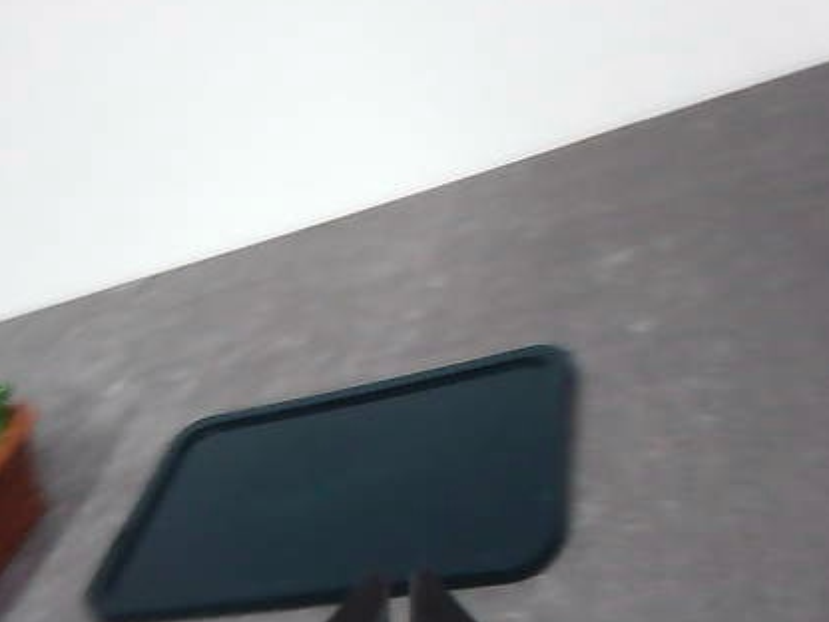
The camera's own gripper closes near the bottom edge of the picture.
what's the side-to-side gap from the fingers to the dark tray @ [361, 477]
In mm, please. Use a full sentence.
Laterally, the dark tray @ [361, 477] lies away from the gripper tips by 18 mm left.
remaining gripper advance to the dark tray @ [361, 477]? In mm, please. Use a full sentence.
Along where the gripper points, the separation between its tips and the dark tray @ [361, 477] is 323 mm.
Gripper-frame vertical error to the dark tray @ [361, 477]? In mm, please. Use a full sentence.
For the arm to point straight at the dark tray @ [361, 477], its up/down shift in gripper coordinates is 146 mm down.
